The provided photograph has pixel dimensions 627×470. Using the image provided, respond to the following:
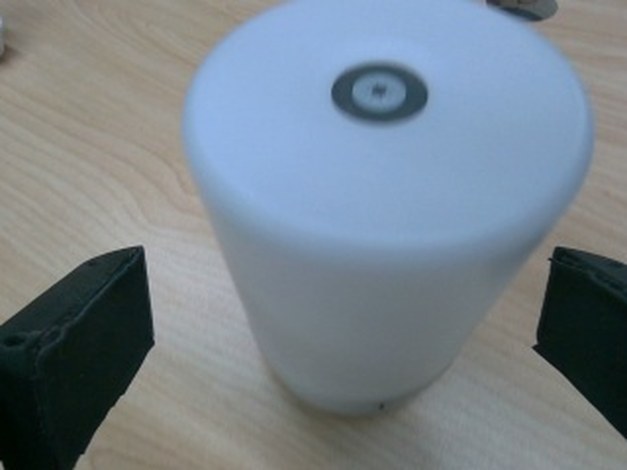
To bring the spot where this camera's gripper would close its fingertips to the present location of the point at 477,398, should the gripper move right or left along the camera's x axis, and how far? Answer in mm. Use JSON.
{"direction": "right", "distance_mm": 56}

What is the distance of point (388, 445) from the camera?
0.519ft

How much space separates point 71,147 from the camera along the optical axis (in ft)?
0.82

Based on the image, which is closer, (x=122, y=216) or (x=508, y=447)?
(x=508, y=447)

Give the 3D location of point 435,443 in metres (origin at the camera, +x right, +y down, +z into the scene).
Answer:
(0.045, 0.077, 0.158)

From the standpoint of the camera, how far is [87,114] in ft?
0.87

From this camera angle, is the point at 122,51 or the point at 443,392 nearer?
the point at 443,392

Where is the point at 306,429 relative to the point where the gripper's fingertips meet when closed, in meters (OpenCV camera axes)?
(-0.010, 0.068, 0.050)

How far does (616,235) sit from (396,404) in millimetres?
134

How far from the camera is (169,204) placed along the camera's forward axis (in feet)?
0.74

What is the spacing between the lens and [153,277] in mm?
201

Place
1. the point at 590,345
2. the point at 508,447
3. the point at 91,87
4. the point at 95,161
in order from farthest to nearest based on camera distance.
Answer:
the point at 91,87
the point at 95,161
the point at 508,447
the point at 590,345

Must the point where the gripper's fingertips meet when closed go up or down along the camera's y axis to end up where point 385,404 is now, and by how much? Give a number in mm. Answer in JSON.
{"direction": "down", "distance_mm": 57}

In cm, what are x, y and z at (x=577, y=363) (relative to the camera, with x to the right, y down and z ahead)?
(5.1, 2.5, 8.2)

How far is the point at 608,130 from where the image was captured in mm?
239

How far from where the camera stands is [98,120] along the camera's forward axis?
263 millimetres

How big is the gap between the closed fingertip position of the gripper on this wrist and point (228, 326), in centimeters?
9.2

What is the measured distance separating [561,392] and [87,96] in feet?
1.01

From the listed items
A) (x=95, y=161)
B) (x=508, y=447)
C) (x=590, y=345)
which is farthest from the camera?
(x=95, y=161)

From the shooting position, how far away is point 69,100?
0.28 meters

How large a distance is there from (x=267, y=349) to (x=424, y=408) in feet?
0.21

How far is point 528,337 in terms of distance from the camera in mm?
178

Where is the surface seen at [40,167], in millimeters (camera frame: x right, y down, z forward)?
(-159, -39, 244)

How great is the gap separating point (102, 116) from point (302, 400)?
214mm

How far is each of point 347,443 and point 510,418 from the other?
0.205 feet
